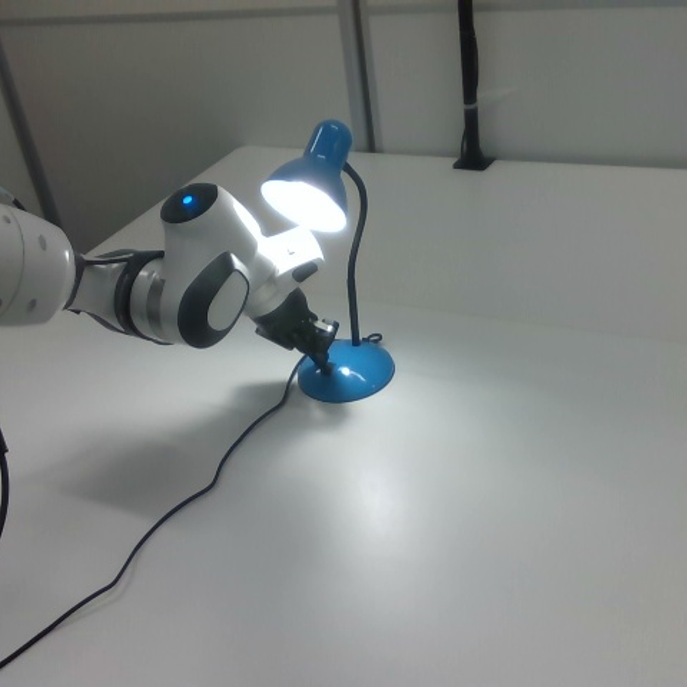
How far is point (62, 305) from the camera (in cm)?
79.8
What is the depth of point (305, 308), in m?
1.12
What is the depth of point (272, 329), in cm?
111.0
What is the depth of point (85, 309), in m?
0.97
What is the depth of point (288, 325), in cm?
110.8
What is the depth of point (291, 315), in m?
1.10
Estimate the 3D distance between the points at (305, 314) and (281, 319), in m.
0.04
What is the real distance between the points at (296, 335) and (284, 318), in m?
0.05
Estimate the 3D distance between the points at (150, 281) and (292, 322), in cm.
21.2
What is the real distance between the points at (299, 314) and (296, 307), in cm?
1.2
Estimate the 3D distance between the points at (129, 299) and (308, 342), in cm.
27.8
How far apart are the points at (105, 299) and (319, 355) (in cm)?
33.2
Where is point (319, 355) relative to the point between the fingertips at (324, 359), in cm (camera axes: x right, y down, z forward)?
-0.5, -0.7, -2.8
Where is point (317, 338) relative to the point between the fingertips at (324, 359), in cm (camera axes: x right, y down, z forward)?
-0.9, -3.0, -4.2
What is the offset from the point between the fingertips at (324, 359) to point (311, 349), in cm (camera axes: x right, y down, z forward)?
-1.6, -1.5, -5.0
